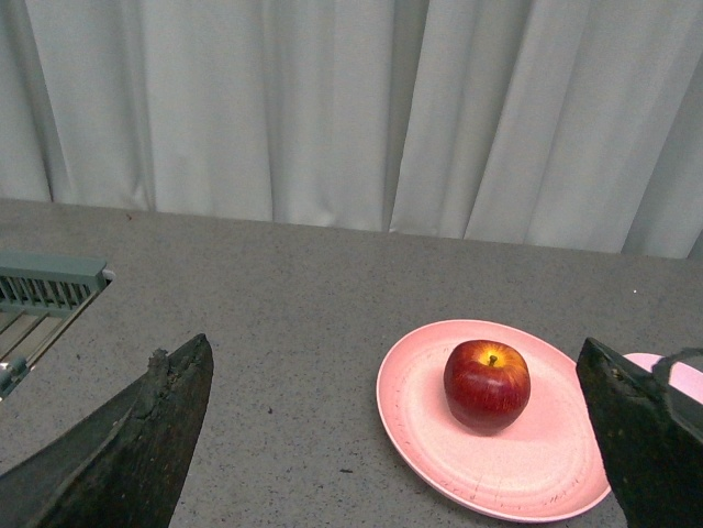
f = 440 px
Estimate how far the slotted pale green grille @ (45,288) lies from the spot at (491,441) in the physical scene. Give it in m.
=> 0.625
Estimate how far the spot at (382,404) lies from the spot at (648,143) in the physical scene. Give it in m.
=> 0.564
Estimate how far the spot at (616,36) lies from the spot at (420,481) in the physical scene. Give it in m.
=> 0.598
Estimate how far the spot at (616,223) lies from the spot at (449,344) in the physical scene. Give it in m.
=> 0.428
Which is further into the scene, the spot at (491,441) or the slotted pale green grille @ (45,288)?
=> slotted pale green grille @ (45,288)
I need to know if the spot at (449,344) is closer than 0.31 m to the camera.
=> Nope.
